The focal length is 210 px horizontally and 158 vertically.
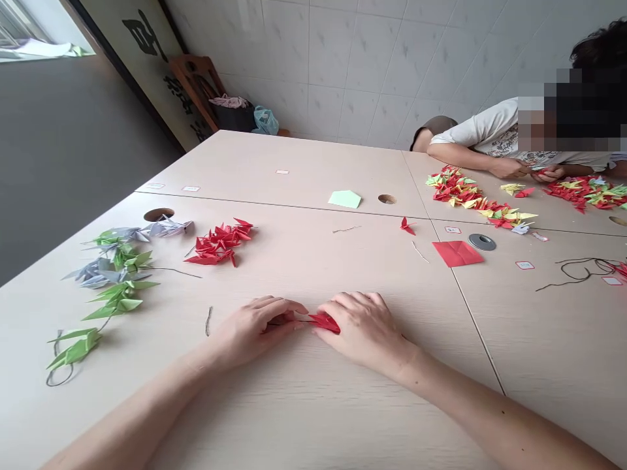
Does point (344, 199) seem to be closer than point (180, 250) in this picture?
No

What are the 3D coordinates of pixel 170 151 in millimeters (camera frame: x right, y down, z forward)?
(-848, -664, 1342)

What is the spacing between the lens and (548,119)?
504mm

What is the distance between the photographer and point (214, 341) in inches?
9.66

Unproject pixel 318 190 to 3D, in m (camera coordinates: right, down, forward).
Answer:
(0.018, -0.162, 0.565)

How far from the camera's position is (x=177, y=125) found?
1.345 m

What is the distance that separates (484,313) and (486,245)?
0.220 meters

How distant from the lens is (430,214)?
51.7cm

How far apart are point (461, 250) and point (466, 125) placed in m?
0.675

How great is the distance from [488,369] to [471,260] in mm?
245

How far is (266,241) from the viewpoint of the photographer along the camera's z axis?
430 mm

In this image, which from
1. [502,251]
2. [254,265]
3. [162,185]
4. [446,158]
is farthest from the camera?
[446,158]

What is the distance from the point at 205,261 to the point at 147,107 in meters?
1.371

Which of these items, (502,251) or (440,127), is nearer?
(502,251)

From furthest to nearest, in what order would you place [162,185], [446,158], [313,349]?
[446,158] > [162,185] > [313,349]

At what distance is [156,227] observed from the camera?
43.9cm

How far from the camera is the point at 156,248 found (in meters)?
0.426

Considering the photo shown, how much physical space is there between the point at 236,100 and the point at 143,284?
1.569 metres

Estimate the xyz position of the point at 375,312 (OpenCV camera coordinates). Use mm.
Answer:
(81, 132, 255)

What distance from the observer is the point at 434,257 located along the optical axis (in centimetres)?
40.5

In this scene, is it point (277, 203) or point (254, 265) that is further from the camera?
point (277, 203)

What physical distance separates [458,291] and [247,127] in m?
1.736

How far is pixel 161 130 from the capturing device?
4.112ft
